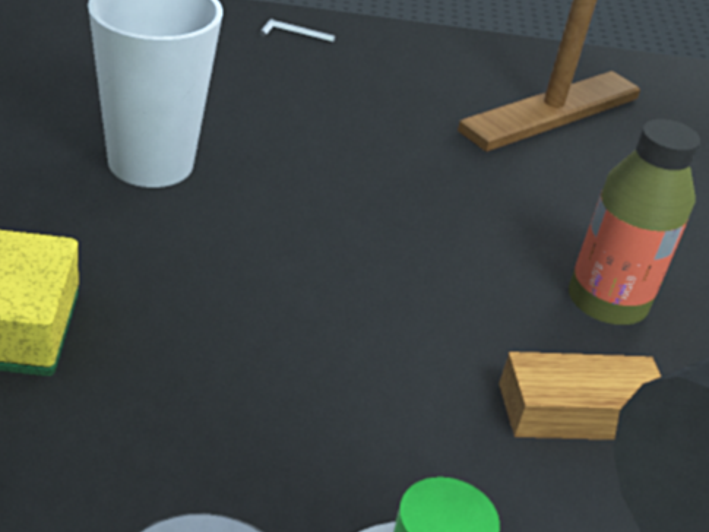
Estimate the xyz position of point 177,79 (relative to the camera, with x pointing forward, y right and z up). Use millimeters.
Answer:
(654, -104, 110)

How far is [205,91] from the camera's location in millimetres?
686

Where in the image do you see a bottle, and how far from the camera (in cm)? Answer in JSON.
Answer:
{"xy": [636, 225], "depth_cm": 62.4}

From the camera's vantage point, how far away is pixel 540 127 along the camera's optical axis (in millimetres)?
817

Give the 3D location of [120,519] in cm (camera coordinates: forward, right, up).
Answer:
(50.4, -10.7, -11.7)

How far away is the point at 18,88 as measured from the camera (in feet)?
2.55

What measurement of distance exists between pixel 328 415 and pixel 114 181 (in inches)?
9.14

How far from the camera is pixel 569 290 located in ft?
2.24

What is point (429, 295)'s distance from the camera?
662mm

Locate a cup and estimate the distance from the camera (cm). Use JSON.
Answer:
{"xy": [152, 73], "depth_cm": 64.6}

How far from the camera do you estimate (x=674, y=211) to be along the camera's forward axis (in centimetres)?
61.8

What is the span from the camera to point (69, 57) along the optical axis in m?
0.82

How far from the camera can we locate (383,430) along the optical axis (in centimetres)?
57.3

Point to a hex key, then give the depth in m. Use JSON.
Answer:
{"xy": [296, 31], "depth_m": 0.892}
